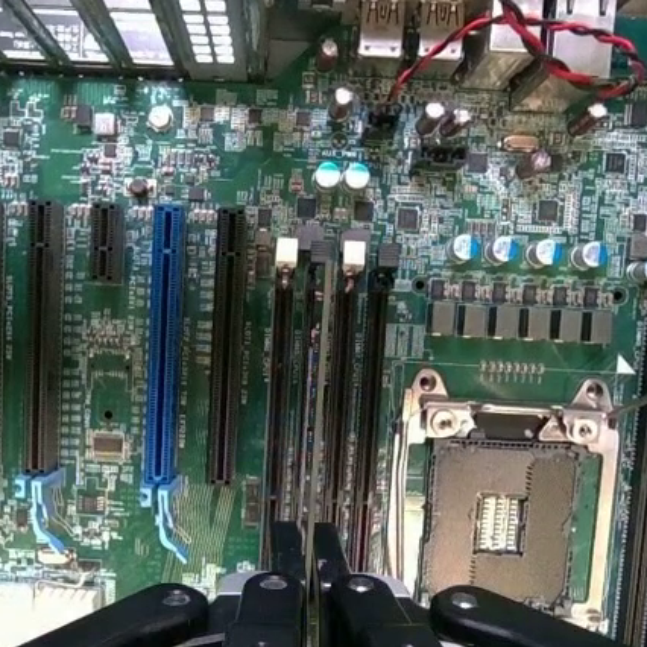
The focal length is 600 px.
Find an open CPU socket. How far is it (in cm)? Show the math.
Location: (509, 509)
Edges: (392, 486), (612, 504)
Size in pixels = √((612 - 392)² + (504 - 486)²) = 221 px
Real size ≈ 7.6 cm
Distance = focal length · real size / size in pixels = 600 · 7.6 / 221 = 20.6 cm
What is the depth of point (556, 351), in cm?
19.9
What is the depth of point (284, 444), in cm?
20.2
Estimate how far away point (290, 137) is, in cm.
19.6
